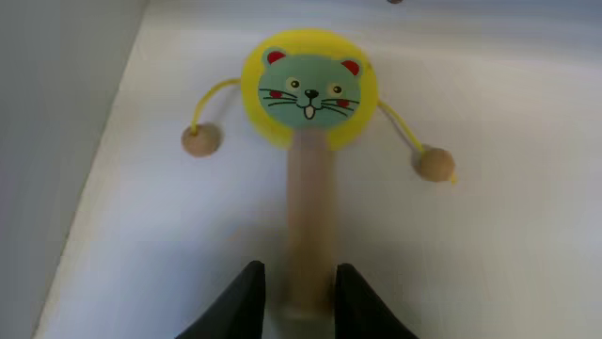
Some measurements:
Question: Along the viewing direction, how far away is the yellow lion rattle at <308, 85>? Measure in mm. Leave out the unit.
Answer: 96

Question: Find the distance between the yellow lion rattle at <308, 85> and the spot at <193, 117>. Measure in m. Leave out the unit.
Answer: 0.050

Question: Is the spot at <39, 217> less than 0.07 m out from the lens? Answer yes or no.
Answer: no

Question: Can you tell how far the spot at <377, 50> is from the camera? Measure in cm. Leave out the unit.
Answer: 12.7

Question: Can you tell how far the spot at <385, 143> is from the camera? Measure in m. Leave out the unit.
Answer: 0.116

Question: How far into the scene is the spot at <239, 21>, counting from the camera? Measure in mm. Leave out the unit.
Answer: 131

